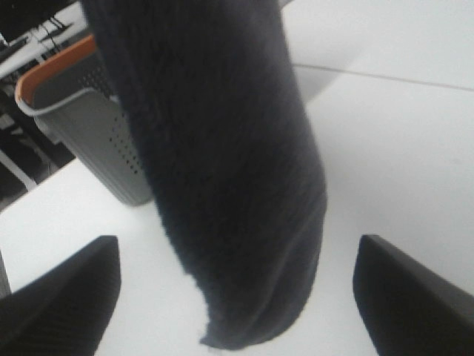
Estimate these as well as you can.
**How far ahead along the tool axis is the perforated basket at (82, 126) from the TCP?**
328 mm

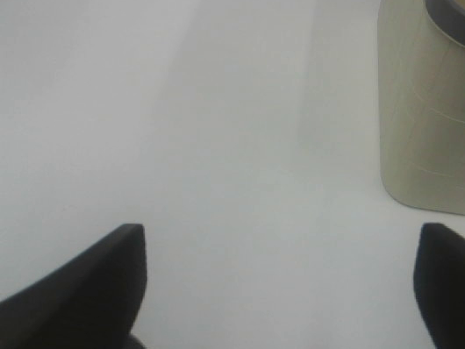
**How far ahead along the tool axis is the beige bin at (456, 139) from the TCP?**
198 mm

